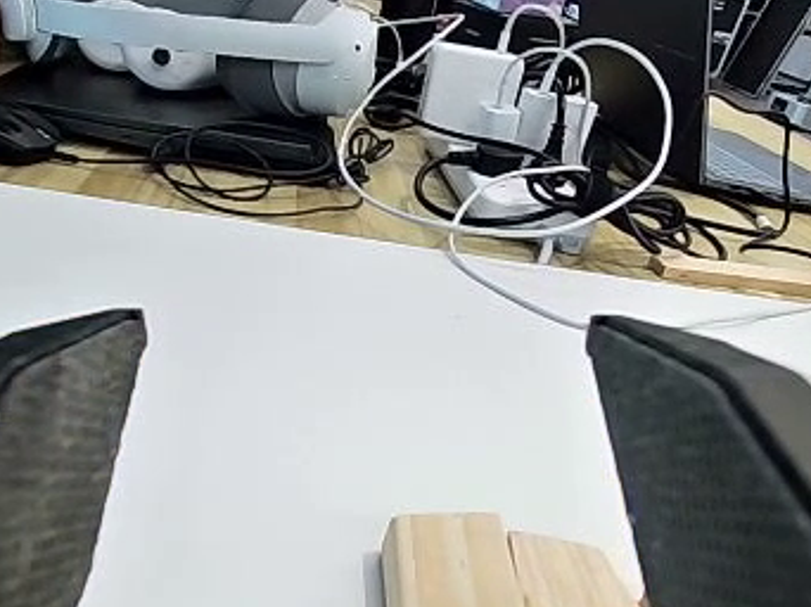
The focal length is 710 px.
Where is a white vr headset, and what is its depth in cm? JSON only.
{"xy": [290, 50], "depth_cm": 53.0}
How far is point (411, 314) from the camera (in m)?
0.397
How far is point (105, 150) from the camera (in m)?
0.533
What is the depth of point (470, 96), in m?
0.580
